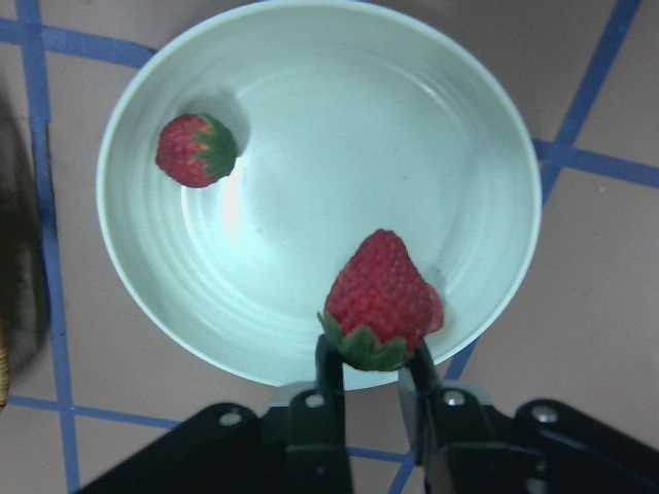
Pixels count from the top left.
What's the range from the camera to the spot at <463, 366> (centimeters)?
29.8 centimeters
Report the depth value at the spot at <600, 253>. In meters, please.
0.255 meters
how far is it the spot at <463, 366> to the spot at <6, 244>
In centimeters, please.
26.8 centimeters
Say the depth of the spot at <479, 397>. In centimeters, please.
11.3 centimeters
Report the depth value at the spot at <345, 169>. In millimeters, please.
226 millimeters
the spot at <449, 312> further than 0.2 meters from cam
yep
